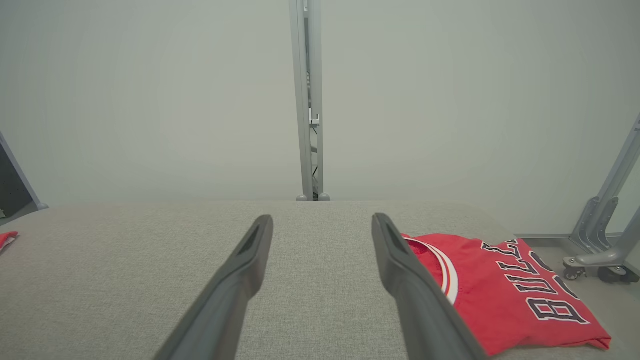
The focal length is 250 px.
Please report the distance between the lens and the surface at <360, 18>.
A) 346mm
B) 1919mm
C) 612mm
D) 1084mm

C)

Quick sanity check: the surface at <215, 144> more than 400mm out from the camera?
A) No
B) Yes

B)

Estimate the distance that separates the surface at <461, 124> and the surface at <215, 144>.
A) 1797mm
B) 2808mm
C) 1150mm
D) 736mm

D)

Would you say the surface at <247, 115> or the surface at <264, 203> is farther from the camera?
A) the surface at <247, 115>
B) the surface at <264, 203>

A)

